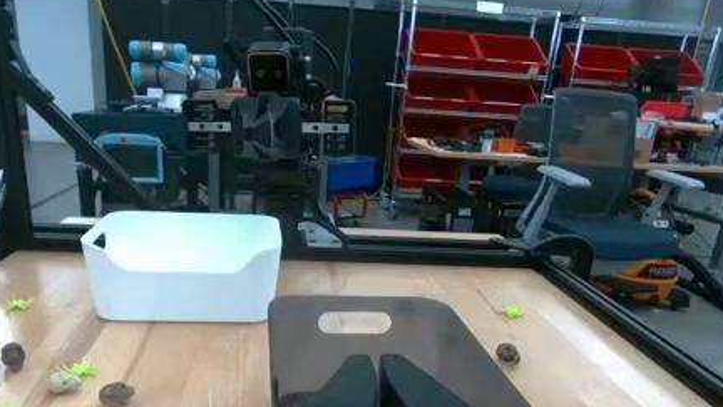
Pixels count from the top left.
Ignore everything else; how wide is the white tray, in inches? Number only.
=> 6.2
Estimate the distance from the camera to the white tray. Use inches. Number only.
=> 17.7
